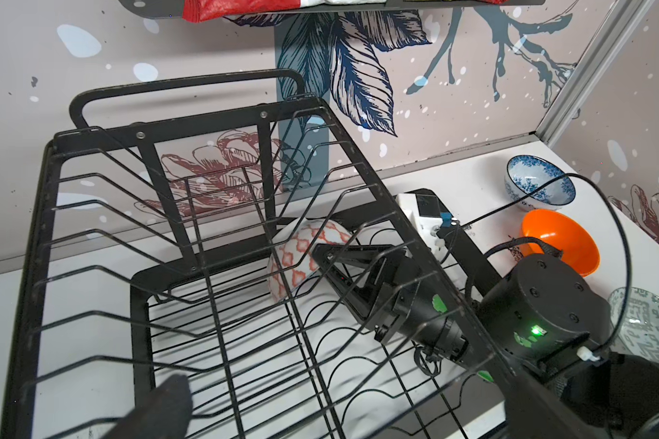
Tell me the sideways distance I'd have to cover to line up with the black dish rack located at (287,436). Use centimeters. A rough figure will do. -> 6 centimeters to the left.
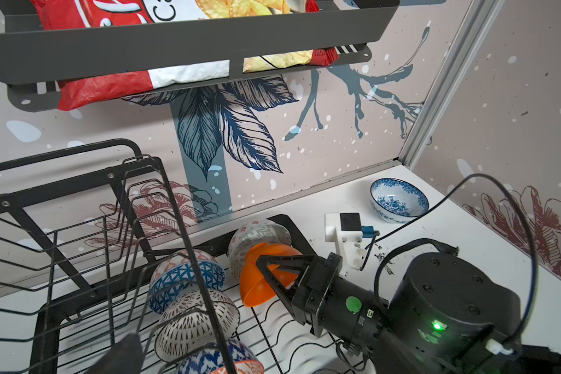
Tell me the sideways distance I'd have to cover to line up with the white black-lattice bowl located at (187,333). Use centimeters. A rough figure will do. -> 9 centimeters to the left.
